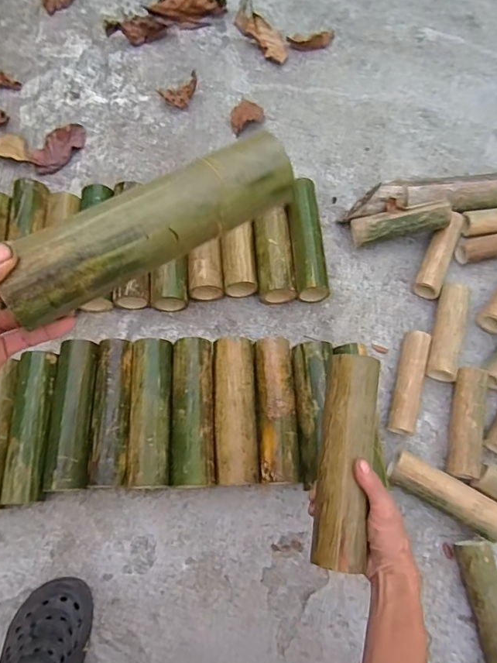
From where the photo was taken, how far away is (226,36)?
1101 millimetres

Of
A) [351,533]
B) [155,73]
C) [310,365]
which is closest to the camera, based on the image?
[351,533]

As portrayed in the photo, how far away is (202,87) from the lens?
103.1 cm

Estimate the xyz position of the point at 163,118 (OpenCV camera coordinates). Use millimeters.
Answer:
(-191, -479, 999)

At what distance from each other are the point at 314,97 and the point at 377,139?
186mm

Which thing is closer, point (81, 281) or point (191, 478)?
point (81, 281)

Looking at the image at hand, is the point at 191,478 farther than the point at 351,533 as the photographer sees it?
Yes

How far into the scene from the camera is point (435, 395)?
789 millimetres

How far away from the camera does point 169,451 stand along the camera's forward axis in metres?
0.68

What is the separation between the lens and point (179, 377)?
0.72 meters

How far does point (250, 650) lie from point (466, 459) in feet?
1.42

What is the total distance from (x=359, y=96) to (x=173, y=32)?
48.2 centimetres

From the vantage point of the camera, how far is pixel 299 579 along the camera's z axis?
2.178 ft

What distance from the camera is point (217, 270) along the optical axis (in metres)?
0.80

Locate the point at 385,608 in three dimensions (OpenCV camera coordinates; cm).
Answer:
(13.9, 28.1, 43.9)

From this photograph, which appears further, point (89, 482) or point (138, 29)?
point (138, 29)

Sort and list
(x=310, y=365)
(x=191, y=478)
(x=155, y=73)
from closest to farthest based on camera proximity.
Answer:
(x=191, y=478), (x=310, y=365), (x=155, y=73)

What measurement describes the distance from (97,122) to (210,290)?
500 mm

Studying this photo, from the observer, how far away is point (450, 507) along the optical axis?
2.139 feet

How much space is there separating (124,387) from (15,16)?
1020 millimetres

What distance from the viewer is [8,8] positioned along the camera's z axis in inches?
43.79

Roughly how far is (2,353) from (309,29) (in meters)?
1.15

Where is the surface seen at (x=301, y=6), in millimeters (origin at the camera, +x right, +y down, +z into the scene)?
(137, -840, 1152)
